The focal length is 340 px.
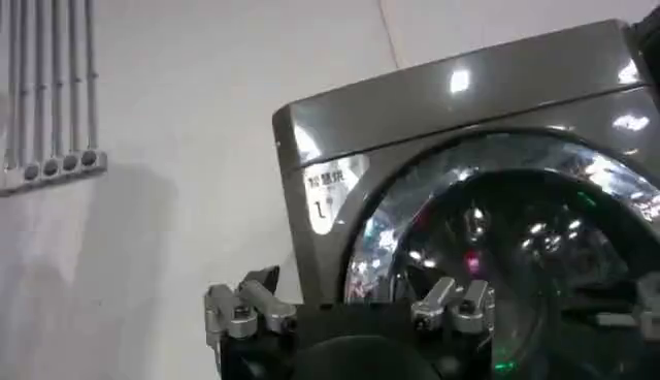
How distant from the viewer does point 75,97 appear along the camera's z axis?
167.2 cm

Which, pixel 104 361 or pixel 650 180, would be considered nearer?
pixel 650 180

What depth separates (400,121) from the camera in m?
0.589

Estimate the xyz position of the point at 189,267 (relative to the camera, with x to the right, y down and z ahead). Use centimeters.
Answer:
(-55.3, 30.9, 135.4)

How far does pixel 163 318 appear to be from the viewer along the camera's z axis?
131.9 cm

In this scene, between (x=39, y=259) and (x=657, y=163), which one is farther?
(x=39, y=259)

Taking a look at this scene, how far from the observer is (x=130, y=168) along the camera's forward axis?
1.516 meters

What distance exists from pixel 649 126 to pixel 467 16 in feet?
3.668

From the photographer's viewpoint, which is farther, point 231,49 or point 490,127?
point 231,49

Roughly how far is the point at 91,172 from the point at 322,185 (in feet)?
4.724

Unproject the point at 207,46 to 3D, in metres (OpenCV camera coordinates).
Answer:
(-0.573, -0.684, 1.618)

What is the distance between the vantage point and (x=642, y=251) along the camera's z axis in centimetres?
49.9

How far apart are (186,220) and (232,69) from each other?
0.713 meters

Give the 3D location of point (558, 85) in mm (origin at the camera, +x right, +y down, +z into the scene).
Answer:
(388, -177, 568)

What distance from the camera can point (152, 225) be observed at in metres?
1.428

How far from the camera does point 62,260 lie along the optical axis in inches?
57.35

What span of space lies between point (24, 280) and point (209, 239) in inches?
34.10

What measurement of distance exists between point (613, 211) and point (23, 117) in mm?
2327

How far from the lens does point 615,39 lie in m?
0.576

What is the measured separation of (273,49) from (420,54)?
25.75 inches

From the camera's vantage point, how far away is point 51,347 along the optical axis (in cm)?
136.6
